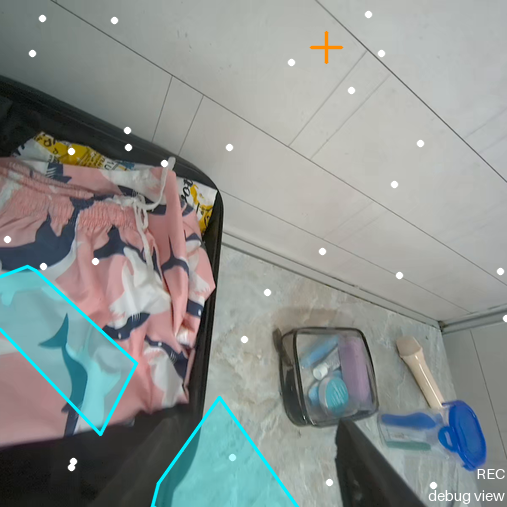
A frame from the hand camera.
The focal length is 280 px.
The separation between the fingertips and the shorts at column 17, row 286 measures 28.0 cm.
